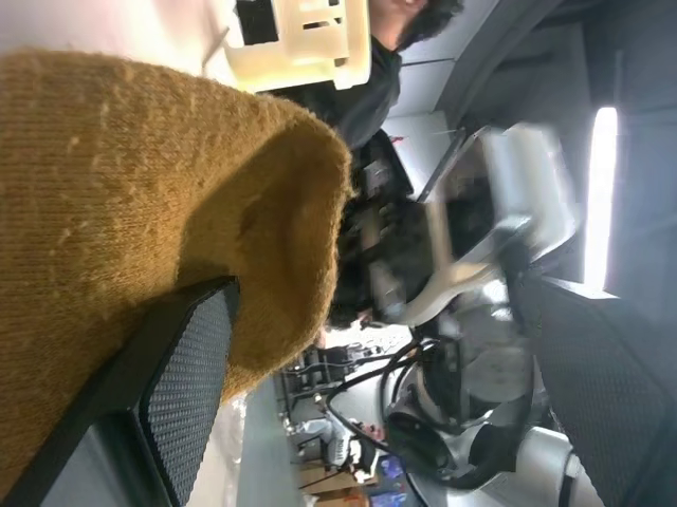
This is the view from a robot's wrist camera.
What distance separates the spot at pixel (x=126, y=76) from the camera? Answer in centimetres.
Answer:
6.2 cm.
What distance separates the sock at (x=117, y=190) from the camera? Answer in centimetres.
Answer:
6.6 cm.
What distance separates the spot at pixel (x=606, y=368) from the camera? Answer in centimetres.
Answer:
6.6 cm.
What distance separates the spot at pixel (x=321, y=313) from the camera? Answer in centimetres.
Answer:
11.7 cm.
What distance separates the spot at pixel (x=132, y=222) from the camera? Answer in centimetres.
Answer:
7.0 cm.
What distance separates the spot at pixel (x=461, y=277) from the camera? Answer in centimetres.
Answer:
17.3 cm.
